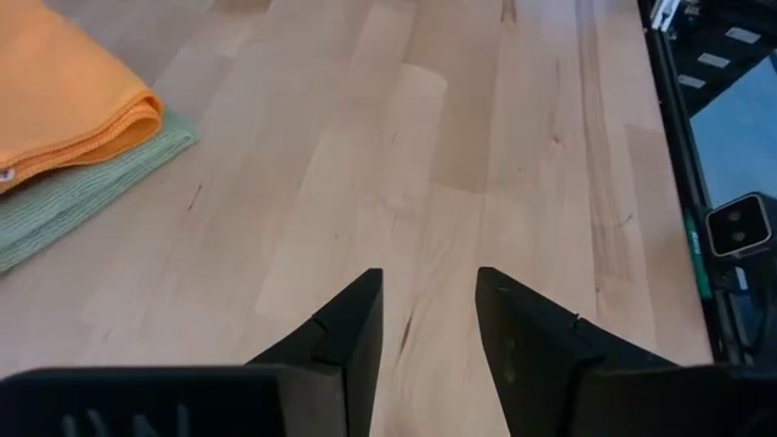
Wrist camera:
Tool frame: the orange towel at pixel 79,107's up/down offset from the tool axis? 40 mm up.
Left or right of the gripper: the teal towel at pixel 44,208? Left.
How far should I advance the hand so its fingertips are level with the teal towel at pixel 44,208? 121 mm.
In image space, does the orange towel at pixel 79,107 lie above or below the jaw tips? Above.
